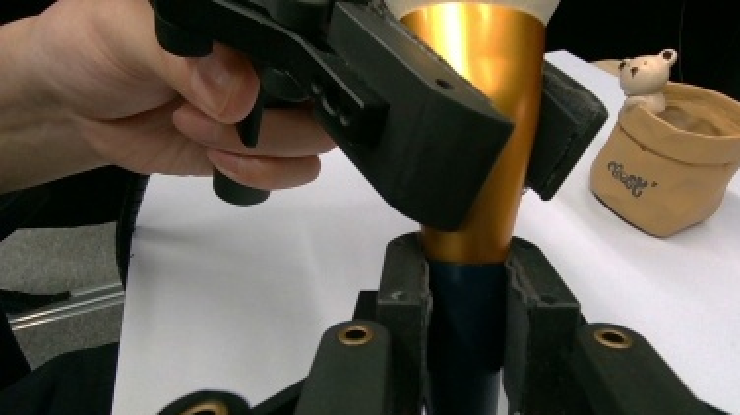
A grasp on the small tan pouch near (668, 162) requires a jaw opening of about 7 cm.
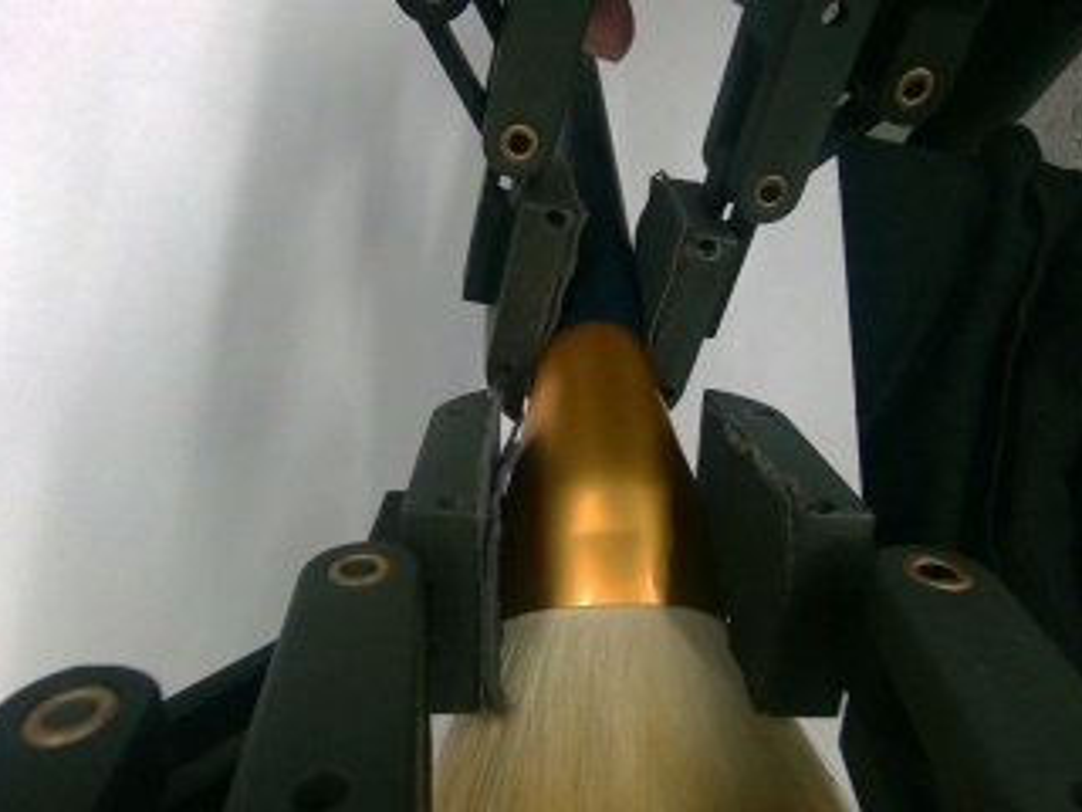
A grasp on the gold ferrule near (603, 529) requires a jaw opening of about 2 cm.
